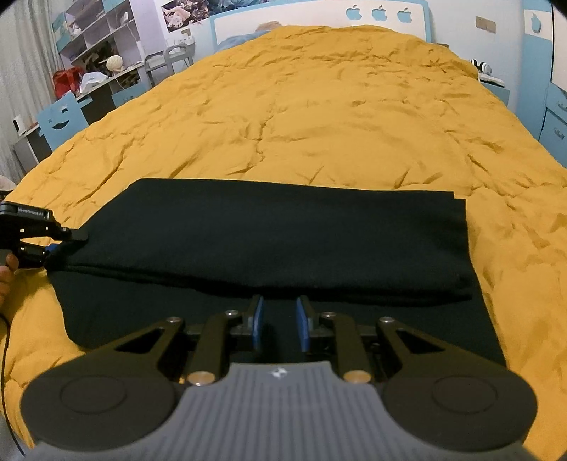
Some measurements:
Point to a yellow bedspread. (319, 117)
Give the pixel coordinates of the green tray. This photo doesn't show any green tray.
Is the spot at (502, 207) nearer than 160 millimeters to the camera or not? True or false? False.
Distance to the spot at (217, 36) exceeds distance to the spot at (298, 61) by how much? No need to be exact. The difference in camera distance, the spot at (217, 36) minus the spot at (298, 61), is 507 millimeters.
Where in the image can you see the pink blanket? This photo doesn't show any pink blanket.
